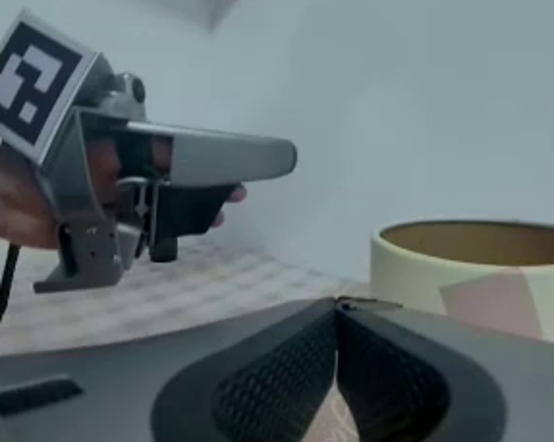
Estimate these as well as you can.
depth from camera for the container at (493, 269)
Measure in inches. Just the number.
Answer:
4.5
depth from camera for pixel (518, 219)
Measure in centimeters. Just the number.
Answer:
39.0
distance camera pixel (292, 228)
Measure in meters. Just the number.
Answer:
0.700
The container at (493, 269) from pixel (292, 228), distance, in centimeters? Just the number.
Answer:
58.9
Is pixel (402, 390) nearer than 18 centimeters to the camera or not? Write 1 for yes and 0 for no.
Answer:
1
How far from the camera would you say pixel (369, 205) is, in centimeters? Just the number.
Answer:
56.5
